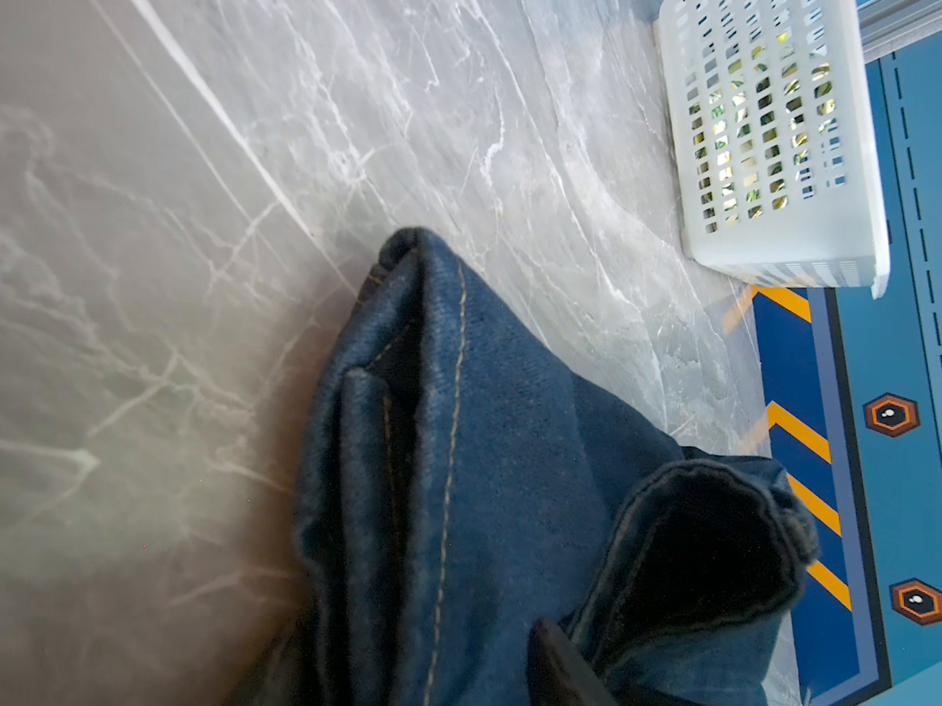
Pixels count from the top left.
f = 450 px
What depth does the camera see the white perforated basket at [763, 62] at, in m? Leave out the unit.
0.288
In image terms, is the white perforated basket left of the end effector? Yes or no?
No
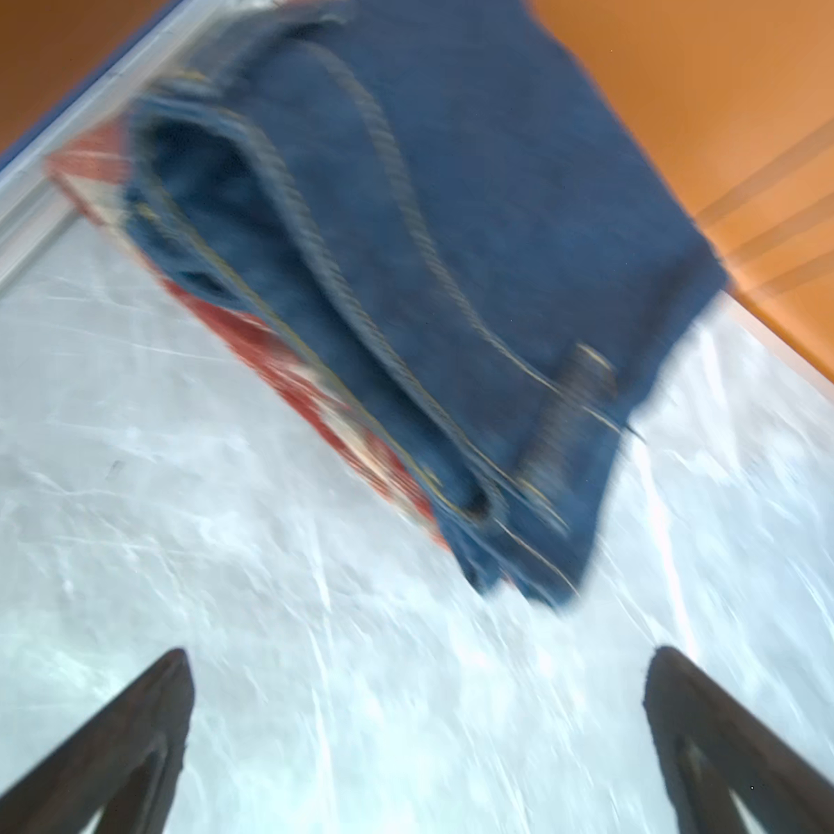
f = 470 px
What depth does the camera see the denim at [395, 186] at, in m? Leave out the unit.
0.131
